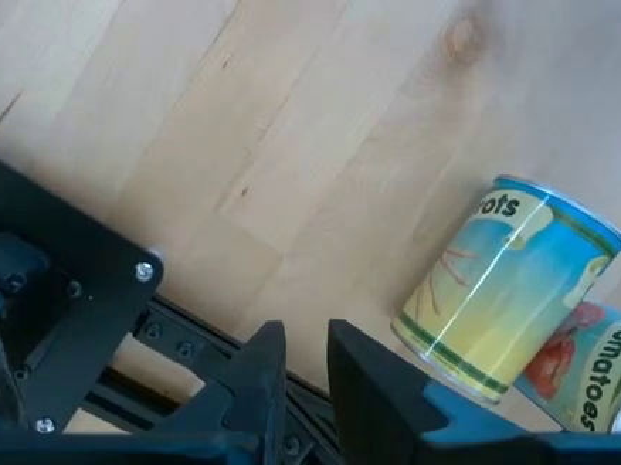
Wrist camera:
Measured end to end, the can at 532,248 is approximately 0.096 m.
